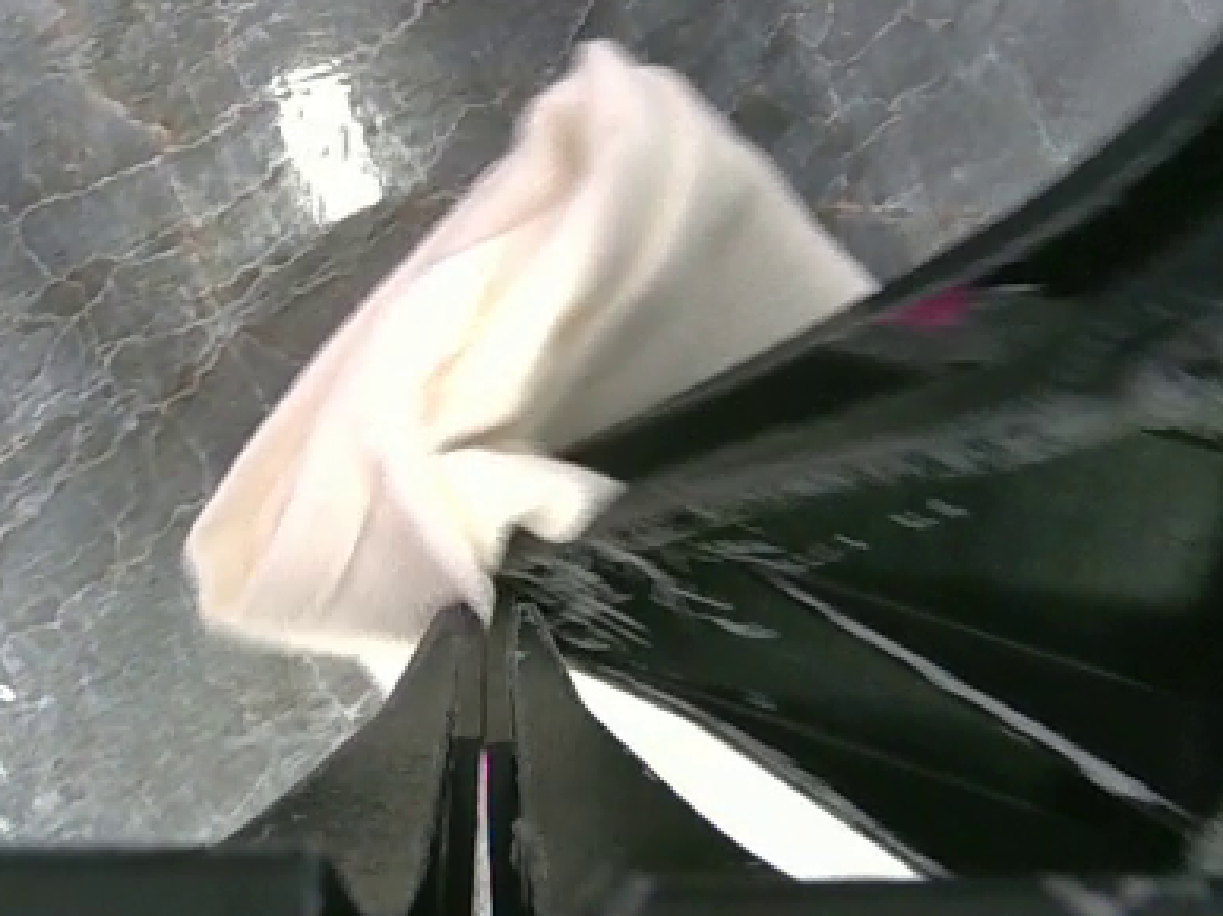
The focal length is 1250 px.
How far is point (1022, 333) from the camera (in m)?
0.115
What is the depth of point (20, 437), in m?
0.149
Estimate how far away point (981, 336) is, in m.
0.120
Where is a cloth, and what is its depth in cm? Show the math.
Position in the image: (633, 254)
Endpoints: (204, 617), (750, 147)
Span in the image = √((750 − 204)² + (617 − 147)²) = 720 px
True span ≈ 9.3 cm
Depth = focal length × true span / span in the image = 1250 × 9.3 / 720 = 16.1 cm
